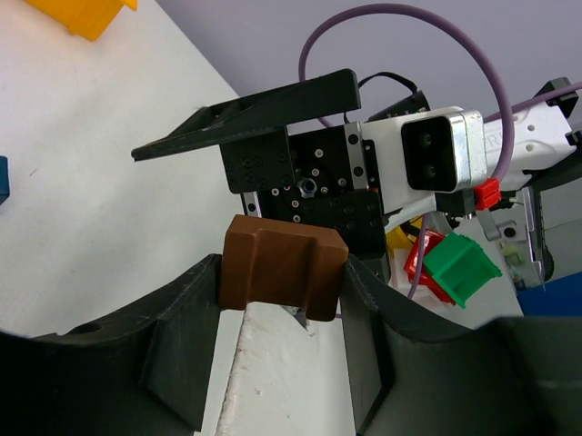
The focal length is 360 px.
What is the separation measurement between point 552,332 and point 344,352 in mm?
628

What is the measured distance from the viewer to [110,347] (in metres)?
0.061

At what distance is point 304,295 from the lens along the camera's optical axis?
0.509 feet

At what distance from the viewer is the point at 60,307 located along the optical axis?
0.293 m

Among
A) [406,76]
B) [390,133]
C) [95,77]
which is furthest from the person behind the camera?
[406,76]

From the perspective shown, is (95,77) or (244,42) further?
(244,42)

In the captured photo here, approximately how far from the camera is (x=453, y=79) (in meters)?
0.701

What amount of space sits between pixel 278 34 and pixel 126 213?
0.446 meters

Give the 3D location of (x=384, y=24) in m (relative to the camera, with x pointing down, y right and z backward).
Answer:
(-0.357, 0.158, -0.636)

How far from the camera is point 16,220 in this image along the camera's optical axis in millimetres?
293

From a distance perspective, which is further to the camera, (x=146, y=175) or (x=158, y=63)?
(x=158, y=63)

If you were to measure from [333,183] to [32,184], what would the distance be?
27.1 centimetres

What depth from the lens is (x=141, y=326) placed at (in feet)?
0.247

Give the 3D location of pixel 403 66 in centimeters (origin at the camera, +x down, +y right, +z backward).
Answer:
(-30.2, 20.8, -68.8)

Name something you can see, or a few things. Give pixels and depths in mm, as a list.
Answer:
- brown notched wood block (282, 263): 155 mm

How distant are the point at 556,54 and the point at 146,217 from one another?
0.775m

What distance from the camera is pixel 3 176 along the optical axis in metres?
0.237

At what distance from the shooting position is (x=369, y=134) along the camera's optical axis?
0.759ft
